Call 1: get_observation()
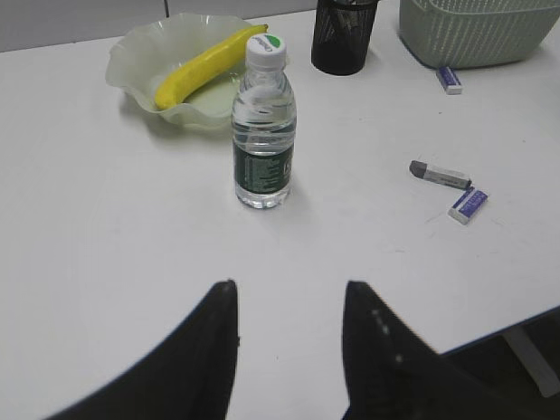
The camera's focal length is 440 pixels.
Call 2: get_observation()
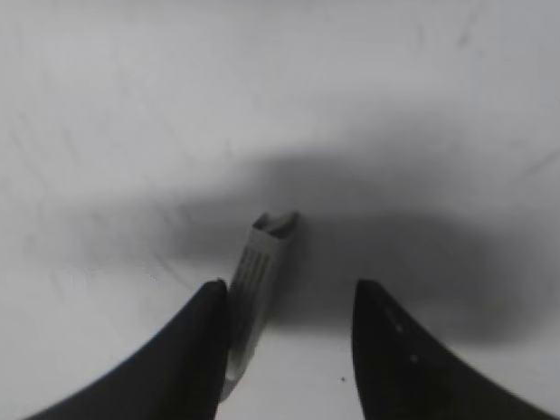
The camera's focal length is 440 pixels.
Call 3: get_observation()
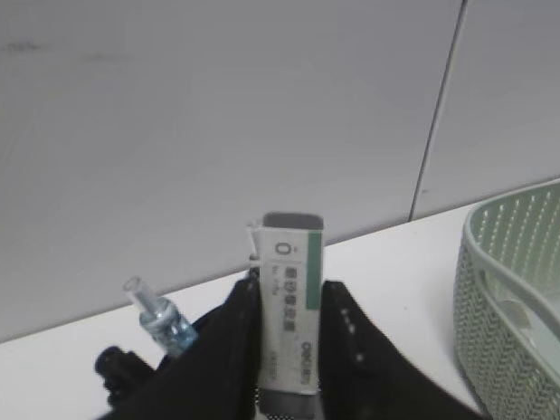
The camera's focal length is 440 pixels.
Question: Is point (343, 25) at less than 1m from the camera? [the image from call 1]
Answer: yes

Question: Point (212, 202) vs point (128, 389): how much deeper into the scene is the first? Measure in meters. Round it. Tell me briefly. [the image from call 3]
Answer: 0.15m, approximately.

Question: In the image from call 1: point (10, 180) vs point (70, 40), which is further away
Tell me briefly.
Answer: Looks like point (70, 40).

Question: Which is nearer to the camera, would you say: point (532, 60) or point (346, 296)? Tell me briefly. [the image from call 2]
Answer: That's point (532, 60).

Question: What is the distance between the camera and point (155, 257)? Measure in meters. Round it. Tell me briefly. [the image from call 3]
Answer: Approximately 0.28m.

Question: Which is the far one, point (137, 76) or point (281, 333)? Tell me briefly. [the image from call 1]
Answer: Point (137, 76) sits farther back.

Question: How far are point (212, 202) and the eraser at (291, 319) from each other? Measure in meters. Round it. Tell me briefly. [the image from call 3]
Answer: approx 0.18m

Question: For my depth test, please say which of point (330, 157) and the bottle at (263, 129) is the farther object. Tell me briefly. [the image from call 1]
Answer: Point (330, 157), I'd say.

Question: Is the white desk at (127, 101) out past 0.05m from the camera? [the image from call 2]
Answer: yes

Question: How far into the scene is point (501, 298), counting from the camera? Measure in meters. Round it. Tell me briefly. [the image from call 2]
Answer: Roughly 0.13m.

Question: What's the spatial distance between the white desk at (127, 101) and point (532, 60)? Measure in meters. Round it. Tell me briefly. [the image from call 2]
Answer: My estimate is 0.11m.

